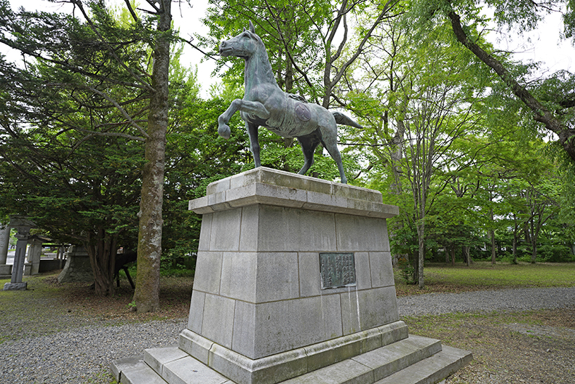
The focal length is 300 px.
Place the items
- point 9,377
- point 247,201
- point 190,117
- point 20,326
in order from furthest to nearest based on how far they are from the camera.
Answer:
point 190,117, point 20,326, point 9,377, point 247,201

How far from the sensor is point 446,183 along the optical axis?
1280cm

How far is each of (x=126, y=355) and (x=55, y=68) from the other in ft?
23.2

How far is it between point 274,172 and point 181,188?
790 cm

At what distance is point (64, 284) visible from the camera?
13734 millimetres

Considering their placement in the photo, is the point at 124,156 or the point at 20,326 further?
the point at 124,156

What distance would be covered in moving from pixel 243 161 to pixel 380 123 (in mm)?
6223

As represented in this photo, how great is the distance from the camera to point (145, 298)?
26.6ft

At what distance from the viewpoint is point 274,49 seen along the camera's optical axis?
11594 mm

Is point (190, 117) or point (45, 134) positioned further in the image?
point (190, 117)

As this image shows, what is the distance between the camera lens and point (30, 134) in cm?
914

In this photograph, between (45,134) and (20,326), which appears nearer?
(20,326)

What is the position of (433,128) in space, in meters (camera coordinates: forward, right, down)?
(12.26, 5.93, -2.59)

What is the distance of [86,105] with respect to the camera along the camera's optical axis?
9.31 metres

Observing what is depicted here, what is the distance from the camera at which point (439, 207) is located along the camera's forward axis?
41.0 ft

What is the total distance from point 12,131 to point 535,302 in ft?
55.1

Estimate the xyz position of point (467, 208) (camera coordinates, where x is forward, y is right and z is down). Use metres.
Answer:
(12.73, 7.60, 0.69)

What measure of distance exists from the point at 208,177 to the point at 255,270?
8218mm

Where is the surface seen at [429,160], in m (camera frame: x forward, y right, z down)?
(11.98, 5.62, -1.26)

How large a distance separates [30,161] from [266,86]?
9.30 meters

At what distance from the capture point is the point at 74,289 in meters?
12.3

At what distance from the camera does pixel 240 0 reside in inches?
422

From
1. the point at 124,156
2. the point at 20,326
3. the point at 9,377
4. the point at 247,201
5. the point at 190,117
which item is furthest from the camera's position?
the point at 190,117
